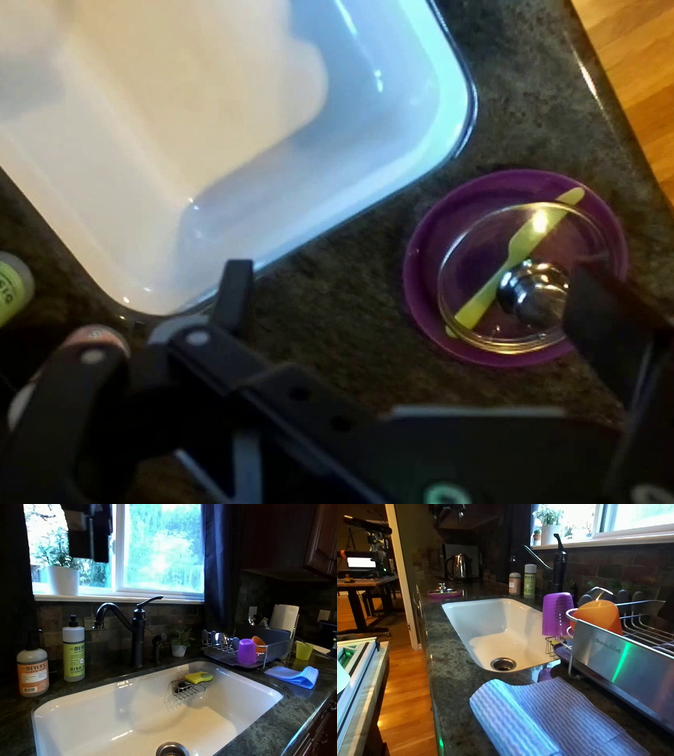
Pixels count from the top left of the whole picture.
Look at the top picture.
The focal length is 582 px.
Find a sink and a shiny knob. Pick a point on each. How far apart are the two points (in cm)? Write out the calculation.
Sink: at (389, 132), depth ≈ 60.8 cm
Shiny knob: at (535, 294), depth ≈ 48.1 cm
Difference across the image ≈ 18.3 cm
Depth difference = 60.8 - 48.1 = 12.7 cm
Total distance = √(difference across the image² + depth difference²) = √(18.3² + 12.7²) = 22.3 cm
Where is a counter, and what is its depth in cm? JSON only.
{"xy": [334, 315], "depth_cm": 55.1}
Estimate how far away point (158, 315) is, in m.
0.59
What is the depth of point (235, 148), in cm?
74.6
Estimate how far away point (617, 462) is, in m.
0.08
